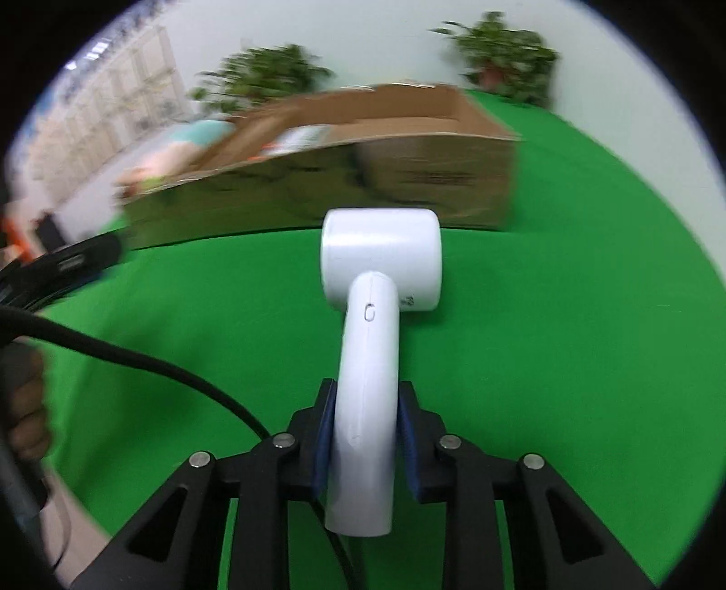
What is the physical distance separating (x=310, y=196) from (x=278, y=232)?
0.158 feet

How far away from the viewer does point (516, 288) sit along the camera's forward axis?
0.162m

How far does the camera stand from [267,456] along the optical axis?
0.221ft

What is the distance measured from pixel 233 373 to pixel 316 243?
0.381 ft

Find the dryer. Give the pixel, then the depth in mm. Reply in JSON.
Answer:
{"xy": [377, 291], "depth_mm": 124}

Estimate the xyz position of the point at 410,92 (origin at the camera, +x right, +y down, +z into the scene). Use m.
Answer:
(0.077, -0.371, 0.358)

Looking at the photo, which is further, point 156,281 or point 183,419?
point 156,281

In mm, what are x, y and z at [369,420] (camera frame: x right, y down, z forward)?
(2, 39, 95)

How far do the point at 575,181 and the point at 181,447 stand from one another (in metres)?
0.470

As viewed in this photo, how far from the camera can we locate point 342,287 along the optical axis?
0.443ft

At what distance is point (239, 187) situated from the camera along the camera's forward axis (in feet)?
0.631

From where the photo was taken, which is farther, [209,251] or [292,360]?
[209,251]

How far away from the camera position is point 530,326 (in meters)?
0.143

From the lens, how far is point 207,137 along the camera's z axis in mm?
267

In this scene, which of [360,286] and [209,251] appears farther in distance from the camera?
[209,251]

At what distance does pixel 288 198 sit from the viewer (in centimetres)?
20.1

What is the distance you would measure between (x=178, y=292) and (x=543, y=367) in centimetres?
26.9

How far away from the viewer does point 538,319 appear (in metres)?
0.145
